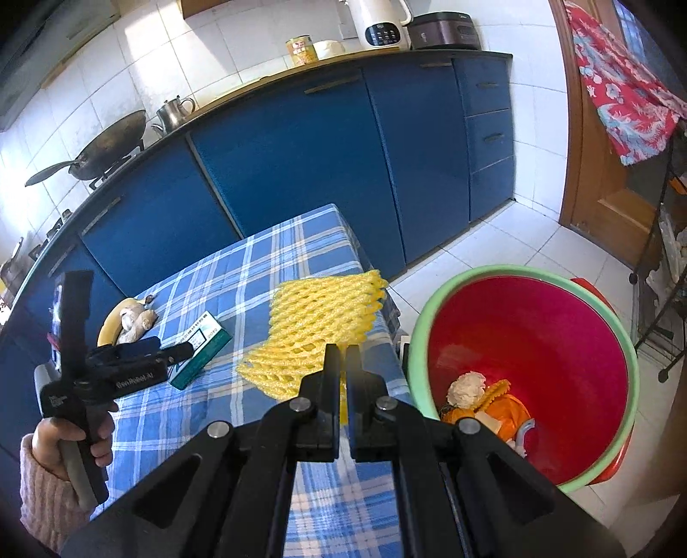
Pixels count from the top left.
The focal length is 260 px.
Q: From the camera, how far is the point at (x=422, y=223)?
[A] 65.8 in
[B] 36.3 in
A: [B]
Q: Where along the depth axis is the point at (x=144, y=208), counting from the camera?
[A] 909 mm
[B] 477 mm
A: [B]
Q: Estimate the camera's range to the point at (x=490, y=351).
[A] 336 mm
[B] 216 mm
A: [A]
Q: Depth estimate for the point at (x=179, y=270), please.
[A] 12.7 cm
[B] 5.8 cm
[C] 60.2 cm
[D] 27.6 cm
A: [C]
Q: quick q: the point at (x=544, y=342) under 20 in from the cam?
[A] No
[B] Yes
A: [B]
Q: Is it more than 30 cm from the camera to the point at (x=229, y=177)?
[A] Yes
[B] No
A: [A]
